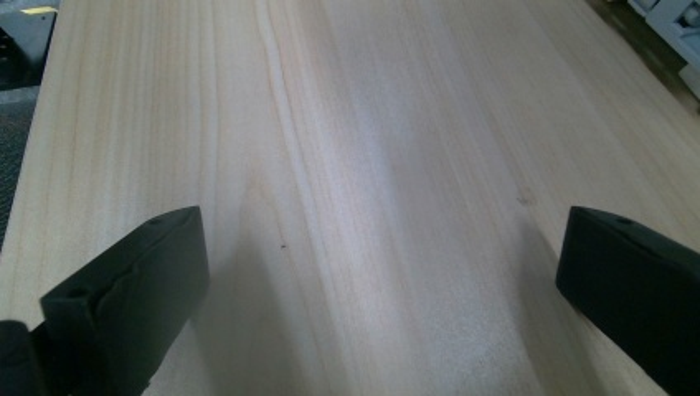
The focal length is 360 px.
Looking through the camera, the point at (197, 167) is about 4.4 inches away.
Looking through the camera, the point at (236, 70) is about 5.2 inches away.
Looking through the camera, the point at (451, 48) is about 5.4 inches away.
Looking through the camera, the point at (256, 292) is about 3.7 inches away.
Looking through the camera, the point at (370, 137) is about 4.6 inches away.
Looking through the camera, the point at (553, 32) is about 5.5 inches away.
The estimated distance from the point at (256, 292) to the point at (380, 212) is 1.6 inches.
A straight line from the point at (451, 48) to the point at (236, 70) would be 3.2 inches long.
